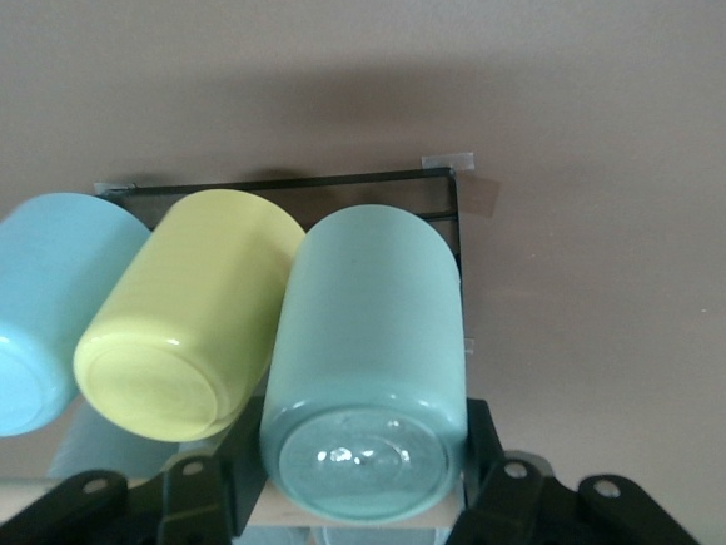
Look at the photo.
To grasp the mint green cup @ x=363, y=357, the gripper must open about 0.058 m.
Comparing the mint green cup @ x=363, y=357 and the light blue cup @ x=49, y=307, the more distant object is the light blue cup.
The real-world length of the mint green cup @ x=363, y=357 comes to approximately 0.105 m.
